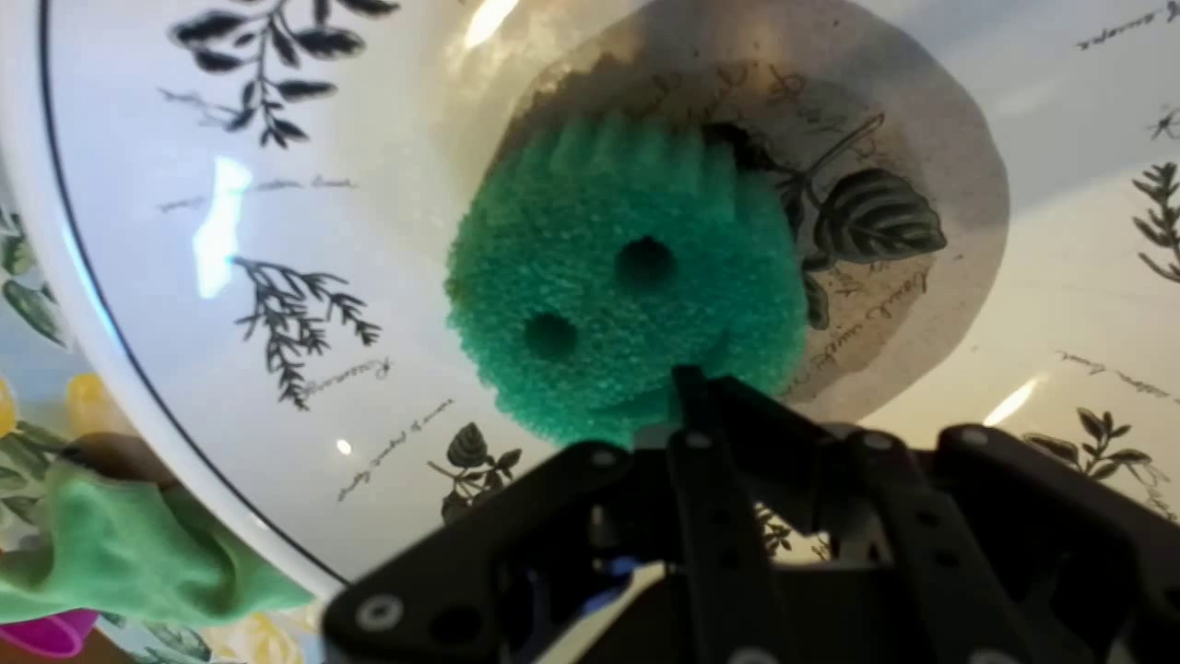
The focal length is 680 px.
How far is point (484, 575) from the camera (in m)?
0.092
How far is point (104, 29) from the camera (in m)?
0.145
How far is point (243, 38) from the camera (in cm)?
16.5
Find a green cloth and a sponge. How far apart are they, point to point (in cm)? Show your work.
Green cloth: pixel (141, 559), depth ≈ 32.7 cm
Sponge: pixel (624, 278), depth ≈ 16.3 cm
Difference across the image ≈ 25.7 cm
Depth difference = 32.7 − 16.3 = 16.4 cm
Straight-line distance = √(difference across the image² + depth difference²) = √(25.7² + 16.4²) = 30.5 cm
